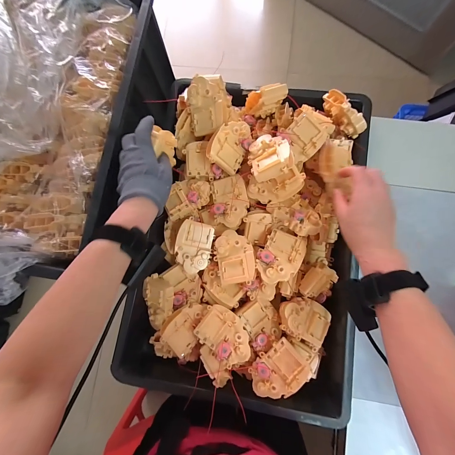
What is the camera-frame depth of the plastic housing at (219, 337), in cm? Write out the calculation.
Edge pixels: (204, 315), (249, 359)
True size across the view ~ 10.7 cm
Size in the image = sqrt((249 - 204)**2 + (359 - 315)**2) = 63 px
Focal length ~ 230 px
Distance = focal length * true size / size in the image = 230 * 10.7 / 63 = 39.1 cm
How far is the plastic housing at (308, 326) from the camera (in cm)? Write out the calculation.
Edge pixels: (279, 308), (328, 330)
True size across the view ~ 9.7 cm
Size in the image = sqrt((328 - 279)**2 + (330 - 308)**2) = 54 px
Distance = focal length * true size / size in the image = 230 * 9.7 / 54 = 41.3 cm
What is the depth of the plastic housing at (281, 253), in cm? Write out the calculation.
Edge pixels: (276, 228), (276, 283)
True size across the view ~ 9.5 cm
Size in the image = 283 - 228 = 55 px
Distance = focal length * true size / size in the image = 230 * 9.5 / 55 = 39.7 cm
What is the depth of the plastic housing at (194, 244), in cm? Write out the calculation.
Edge pixels: (199, 222), (187, 274)
True size across the view ~ 10.1 cm
Size in the image = sqrt((199 - 187)**2 + (274 - 222)**2) = 53 px
Distance = focal length * true size / size in the image = 230 * 10.1 / 53 = 43.8 cm
